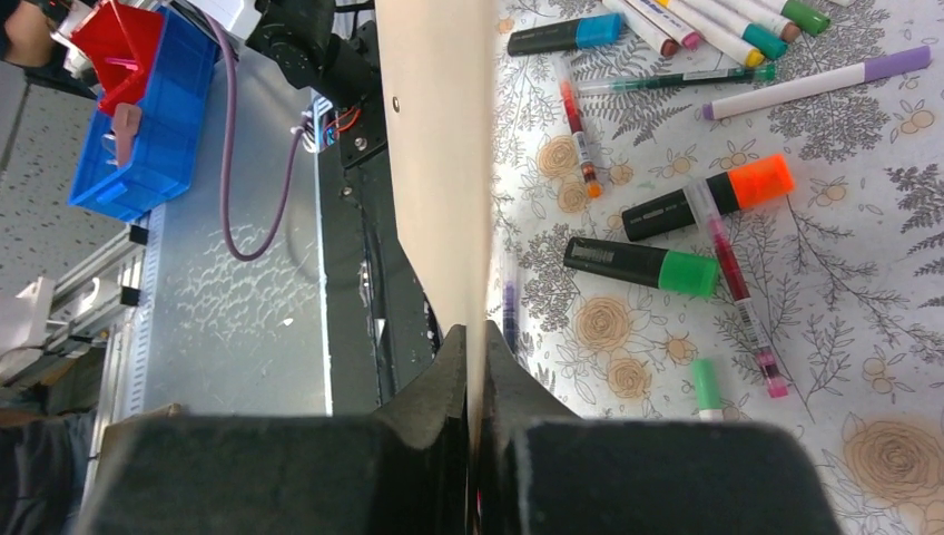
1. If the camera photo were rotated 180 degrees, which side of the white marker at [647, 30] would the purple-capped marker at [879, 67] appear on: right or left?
left
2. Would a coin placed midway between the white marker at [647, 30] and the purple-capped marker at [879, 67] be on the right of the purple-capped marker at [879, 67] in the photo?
no
